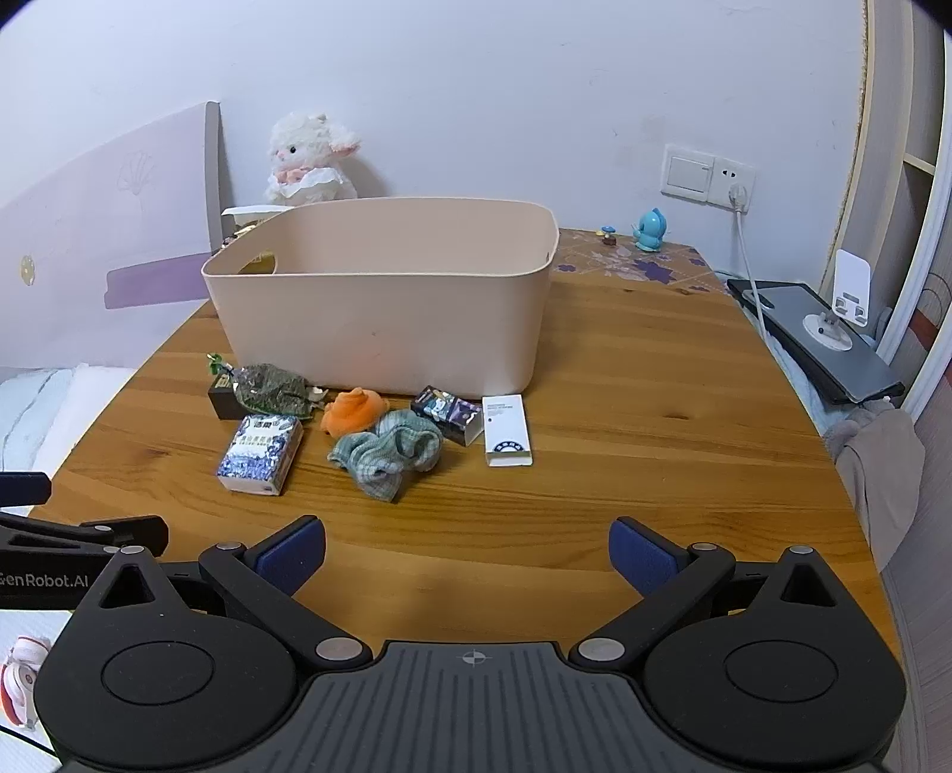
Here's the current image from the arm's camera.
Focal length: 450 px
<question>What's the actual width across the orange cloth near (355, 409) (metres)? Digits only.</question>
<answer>0.031</answer>
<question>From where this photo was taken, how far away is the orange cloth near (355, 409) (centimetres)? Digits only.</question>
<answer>29.8</answer>
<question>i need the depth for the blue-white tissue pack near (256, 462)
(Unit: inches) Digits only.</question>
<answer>11.2</answer>
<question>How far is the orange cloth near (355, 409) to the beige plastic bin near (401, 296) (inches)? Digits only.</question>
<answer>3.3</answer>
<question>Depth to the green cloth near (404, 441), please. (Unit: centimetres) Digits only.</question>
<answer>26.5</answer>
